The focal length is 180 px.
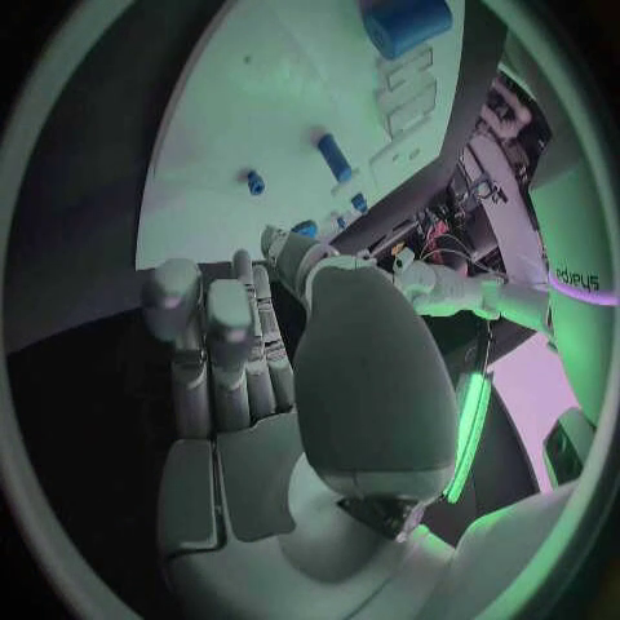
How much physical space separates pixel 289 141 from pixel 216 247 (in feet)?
0.46

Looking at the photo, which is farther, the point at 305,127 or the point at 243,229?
the point at 243,229

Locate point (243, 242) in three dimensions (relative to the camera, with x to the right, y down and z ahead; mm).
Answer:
(-90, -76, 232)

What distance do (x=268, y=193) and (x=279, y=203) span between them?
29 mm

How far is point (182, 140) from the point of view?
2.98 inches

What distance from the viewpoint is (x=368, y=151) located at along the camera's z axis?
7.31 inches

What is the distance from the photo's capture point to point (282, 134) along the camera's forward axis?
4.60 inches

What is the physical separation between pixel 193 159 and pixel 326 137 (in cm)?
11.8

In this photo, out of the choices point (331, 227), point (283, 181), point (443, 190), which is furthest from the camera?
point (443, 190)

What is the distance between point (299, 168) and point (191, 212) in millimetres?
113

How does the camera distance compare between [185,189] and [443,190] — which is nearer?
[185,189]

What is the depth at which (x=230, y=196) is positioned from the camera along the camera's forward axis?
0.15 meters

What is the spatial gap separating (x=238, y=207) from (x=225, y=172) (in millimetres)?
47

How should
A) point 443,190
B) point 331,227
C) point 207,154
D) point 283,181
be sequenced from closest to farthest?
point 207,154
point 283,181
point 331,227
point 443,190

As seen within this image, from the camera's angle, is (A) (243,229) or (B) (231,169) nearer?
(B) (231,169)

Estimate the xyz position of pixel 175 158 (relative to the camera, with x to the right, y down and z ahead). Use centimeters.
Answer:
(-9.0, -8.2, 8.1)

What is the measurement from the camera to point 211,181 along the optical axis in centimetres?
11.8

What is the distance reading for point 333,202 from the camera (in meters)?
0.26

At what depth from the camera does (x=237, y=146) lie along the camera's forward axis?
0.10 metres

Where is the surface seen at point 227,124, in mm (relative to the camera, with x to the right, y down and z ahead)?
(-54, -102, 87)

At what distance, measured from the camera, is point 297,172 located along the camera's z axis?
16.5 centimetres

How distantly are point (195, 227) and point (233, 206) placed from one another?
0.142 ft

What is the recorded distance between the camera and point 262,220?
212 millimetres
